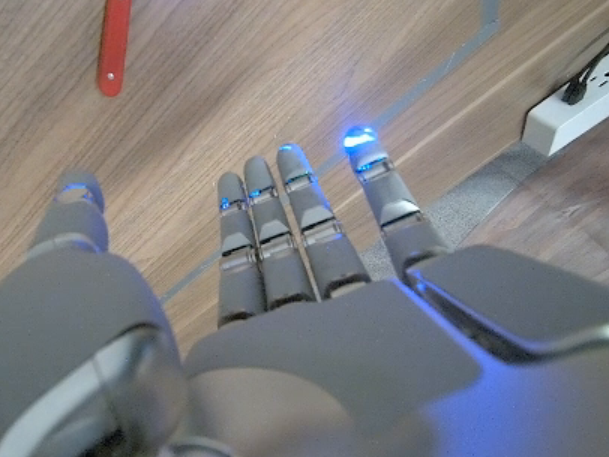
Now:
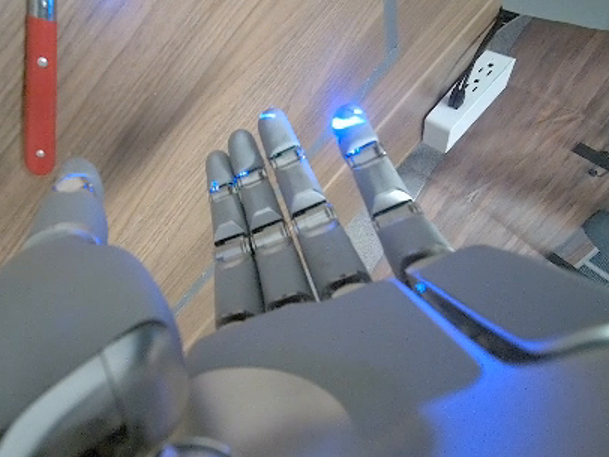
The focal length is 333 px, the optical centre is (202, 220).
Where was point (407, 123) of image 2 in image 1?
[501, 115]
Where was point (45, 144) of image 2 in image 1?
[116, 69]
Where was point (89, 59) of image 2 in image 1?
out of view
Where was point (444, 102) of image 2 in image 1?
[558, 96]
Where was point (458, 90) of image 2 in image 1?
[577, 83]
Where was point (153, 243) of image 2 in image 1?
[200, 184]
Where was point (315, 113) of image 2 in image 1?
[384, 83]
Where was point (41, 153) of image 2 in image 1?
[111, 76]
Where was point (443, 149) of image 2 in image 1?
[545, 151]
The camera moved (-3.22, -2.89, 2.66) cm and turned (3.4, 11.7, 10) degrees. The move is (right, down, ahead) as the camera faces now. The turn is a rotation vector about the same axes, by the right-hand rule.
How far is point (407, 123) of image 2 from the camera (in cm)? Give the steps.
In image 1: (501, 115)
Lens distortion: small, but non-square pixels can throw off triangulation
Estimated depth ≈ 53.5 cm
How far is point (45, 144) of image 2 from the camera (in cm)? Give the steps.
In image 1: (116, 69)
Lens distortion: small, but non-square pixels can throw off triangulation
Estimated depth ≈ 20.8 cm
